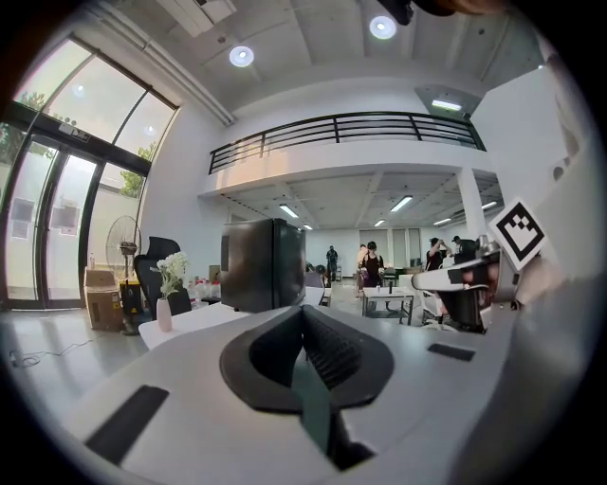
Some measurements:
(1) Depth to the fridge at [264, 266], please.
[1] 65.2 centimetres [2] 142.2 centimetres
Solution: 1
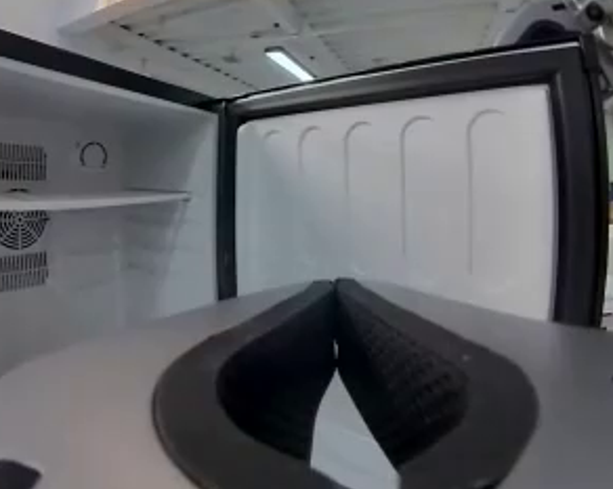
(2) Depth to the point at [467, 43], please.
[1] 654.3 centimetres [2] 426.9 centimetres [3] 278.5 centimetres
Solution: 3
